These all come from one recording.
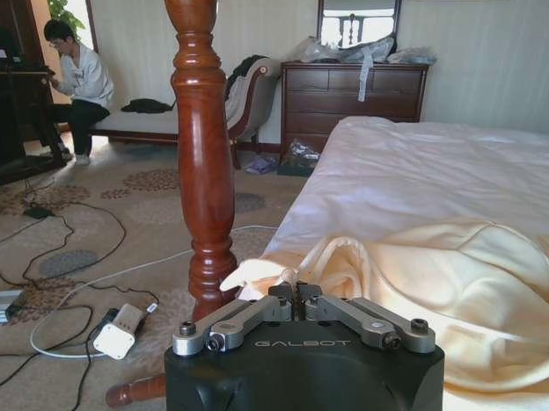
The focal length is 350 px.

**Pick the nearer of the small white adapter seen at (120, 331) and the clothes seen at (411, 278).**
Going with the clothes.

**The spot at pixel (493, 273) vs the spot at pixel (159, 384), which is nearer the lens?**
The spot at pixel (493, 273) is in front.

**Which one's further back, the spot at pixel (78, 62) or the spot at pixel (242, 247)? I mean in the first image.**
The spot at pixel (78, 62), I'd say.

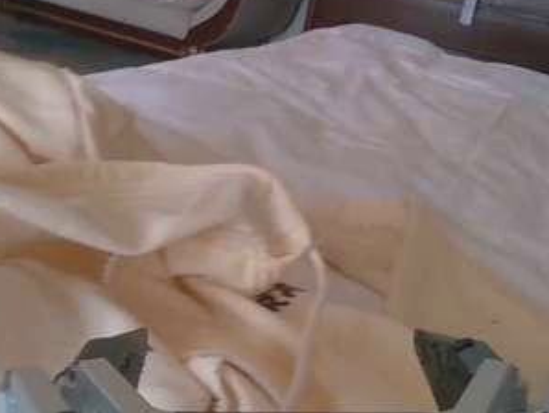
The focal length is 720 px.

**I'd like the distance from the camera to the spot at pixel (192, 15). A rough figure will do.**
Roughly 312 cm.

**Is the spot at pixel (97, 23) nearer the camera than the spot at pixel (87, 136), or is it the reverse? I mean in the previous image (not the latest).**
I'd say the spot at pixel (87, 136).

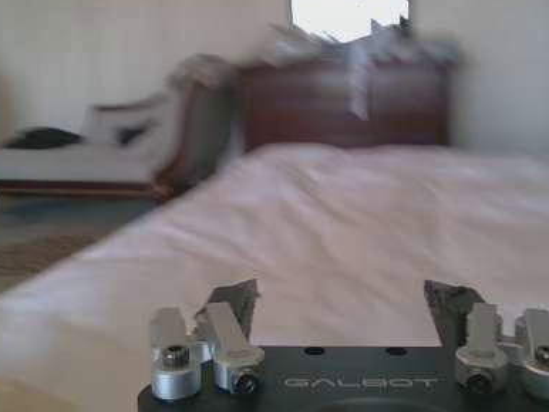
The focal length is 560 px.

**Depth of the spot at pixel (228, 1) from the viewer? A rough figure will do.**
Looks like 345 cm.

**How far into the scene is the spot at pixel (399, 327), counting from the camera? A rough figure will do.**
Somewhere near 53 cm.

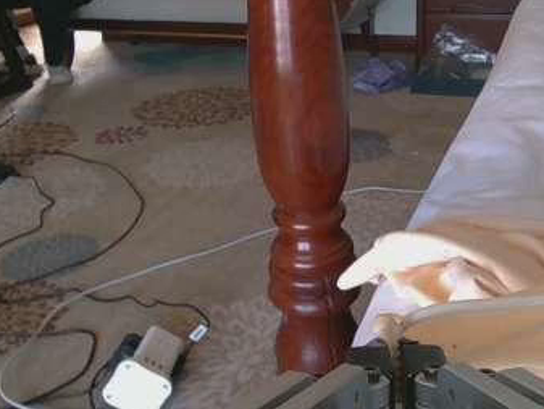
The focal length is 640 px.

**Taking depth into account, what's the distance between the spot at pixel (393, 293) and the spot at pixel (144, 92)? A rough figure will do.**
It's about 286 cm.

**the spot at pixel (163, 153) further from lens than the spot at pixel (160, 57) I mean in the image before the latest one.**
no

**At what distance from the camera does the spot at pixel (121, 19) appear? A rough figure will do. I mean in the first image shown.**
Around 357 cm.

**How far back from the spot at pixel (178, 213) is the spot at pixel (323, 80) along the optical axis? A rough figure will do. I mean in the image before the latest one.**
The spot at pixel (323, 80) is farther by 198 cm.

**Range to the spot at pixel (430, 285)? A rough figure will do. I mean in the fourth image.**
That's 35 cm.

